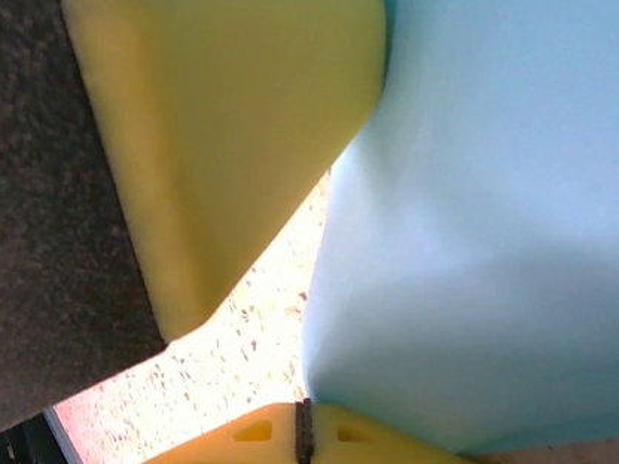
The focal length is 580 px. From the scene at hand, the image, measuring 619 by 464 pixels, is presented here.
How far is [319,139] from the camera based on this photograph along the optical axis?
0.062m

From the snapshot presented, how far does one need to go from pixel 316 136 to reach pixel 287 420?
0.043 meters

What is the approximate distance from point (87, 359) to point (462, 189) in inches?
1.71

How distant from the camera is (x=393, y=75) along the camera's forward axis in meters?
0.071

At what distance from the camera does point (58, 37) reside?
0.115ft

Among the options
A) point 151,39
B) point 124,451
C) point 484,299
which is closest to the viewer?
point 151,39

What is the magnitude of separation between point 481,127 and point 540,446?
3.6 cm

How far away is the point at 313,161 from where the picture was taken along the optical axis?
6.2cm

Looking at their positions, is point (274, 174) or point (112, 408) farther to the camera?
point (112, 408)

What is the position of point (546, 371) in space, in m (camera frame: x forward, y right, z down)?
(0.063, 0.025, 0.015)

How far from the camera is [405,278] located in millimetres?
77

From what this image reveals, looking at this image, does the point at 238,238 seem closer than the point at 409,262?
Yes

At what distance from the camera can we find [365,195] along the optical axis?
0.079 metres

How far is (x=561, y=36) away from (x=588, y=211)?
1.7cm

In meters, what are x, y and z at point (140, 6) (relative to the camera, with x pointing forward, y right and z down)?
(0.036, -0.011, -0.014)

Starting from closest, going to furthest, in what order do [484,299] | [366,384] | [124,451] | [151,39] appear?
[151,39] < [484,299] < [366,384] < [124,451]

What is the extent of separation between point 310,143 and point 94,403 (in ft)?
0.661

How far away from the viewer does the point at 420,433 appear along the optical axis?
8.1 cm

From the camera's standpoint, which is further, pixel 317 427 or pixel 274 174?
pixel 317 427

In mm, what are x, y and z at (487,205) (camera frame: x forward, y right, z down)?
(64, 19, -3)

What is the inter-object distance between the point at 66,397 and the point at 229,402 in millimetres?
74

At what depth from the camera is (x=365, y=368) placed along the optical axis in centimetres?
8.7

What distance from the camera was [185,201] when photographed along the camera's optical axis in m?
0.046
